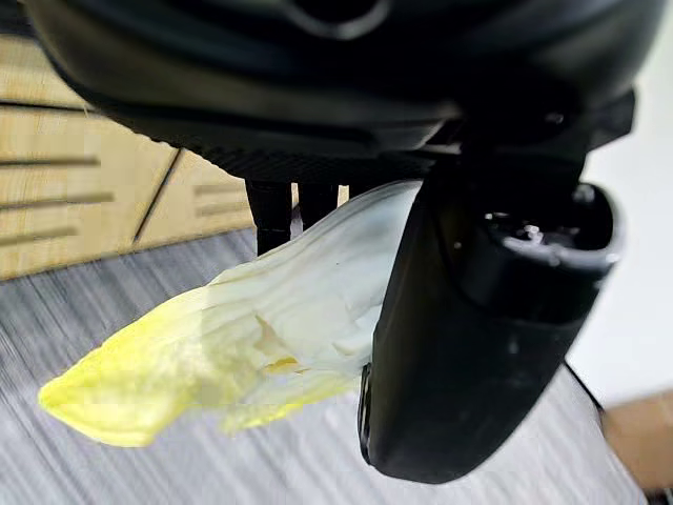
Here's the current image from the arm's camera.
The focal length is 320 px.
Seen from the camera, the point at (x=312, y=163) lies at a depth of 79 mm.
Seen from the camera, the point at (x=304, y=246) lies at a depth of 102 mm.
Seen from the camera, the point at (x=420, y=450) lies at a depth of 67 mm.
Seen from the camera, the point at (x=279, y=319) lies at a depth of 106 mm.
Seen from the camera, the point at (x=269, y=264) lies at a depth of 110 mm.
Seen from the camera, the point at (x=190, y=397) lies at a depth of 115 mm.
